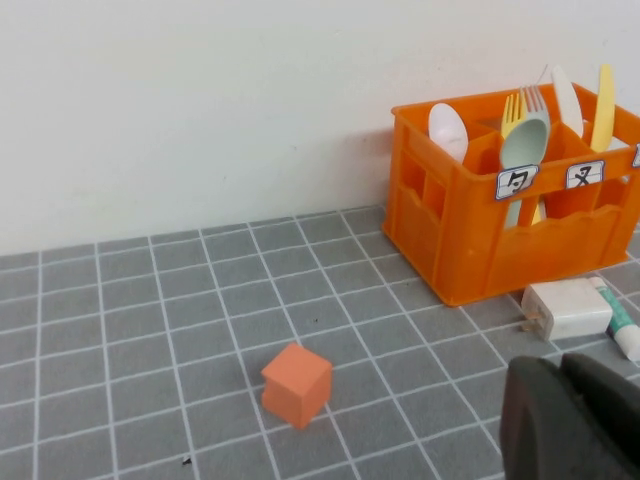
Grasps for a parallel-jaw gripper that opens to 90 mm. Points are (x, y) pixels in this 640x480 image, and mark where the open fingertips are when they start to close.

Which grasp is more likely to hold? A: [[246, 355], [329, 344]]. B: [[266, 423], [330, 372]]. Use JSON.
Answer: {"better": "B", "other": "misses"}

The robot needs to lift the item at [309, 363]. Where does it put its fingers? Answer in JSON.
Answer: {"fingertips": [[251, 398], [341, 387]]}

